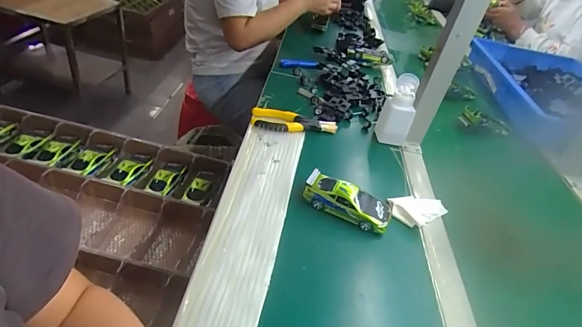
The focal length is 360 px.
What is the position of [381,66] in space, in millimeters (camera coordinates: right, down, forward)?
(253, -271, 999)

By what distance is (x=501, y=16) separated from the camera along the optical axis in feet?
4.382

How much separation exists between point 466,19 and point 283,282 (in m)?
0.500

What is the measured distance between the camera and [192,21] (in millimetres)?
1145

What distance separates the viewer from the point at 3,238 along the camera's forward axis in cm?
24.2

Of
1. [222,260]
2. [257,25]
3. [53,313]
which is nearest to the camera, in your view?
[53,313]

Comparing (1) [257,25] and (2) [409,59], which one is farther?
(2) [409,59]

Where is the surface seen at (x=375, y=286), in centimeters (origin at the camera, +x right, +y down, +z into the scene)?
(10.5, 15.4, 44.7)

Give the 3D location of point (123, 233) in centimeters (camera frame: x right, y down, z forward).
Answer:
(-31.2, 13.0, 66.7)

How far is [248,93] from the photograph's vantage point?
3.568ft

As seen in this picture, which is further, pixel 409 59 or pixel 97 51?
pixel 97 51

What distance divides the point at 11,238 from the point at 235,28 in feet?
2.882

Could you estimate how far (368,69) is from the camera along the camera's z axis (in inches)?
38.11

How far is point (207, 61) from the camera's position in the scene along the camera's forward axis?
3.903 ft

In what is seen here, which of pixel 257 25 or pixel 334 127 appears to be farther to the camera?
pixel 257 25

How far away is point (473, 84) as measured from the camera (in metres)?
1.049

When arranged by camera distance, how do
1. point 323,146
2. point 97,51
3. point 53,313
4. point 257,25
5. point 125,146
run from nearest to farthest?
point 53,313 → point 323,146 → point 125,146 → point 257,25 → point 97,51

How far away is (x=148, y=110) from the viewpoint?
6.757ft

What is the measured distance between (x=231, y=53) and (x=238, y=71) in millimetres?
61

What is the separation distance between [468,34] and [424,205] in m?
0.295

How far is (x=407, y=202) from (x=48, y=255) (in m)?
0.474

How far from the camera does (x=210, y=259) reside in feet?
1.446

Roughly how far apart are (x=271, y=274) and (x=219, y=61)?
2.983 feet
